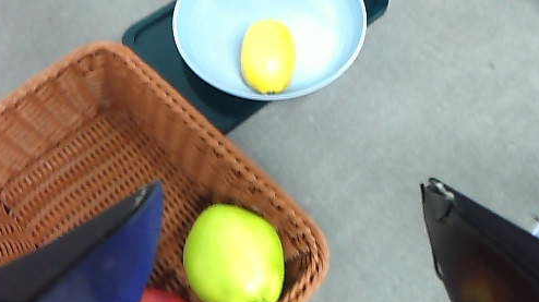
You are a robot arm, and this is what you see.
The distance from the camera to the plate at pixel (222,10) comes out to 556 millimetres.
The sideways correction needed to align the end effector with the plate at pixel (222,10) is 82 millimetres left.
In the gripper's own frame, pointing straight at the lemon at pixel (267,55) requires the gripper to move down.
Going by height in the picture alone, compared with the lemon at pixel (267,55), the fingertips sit lower.
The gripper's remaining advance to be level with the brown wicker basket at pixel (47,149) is 301 millimetres.
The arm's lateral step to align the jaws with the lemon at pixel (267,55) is 26 millimetres left.
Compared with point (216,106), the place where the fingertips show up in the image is lower.
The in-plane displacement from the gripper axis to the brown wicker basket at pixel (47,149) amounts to 230 millimetres left and 137 millimetres down.
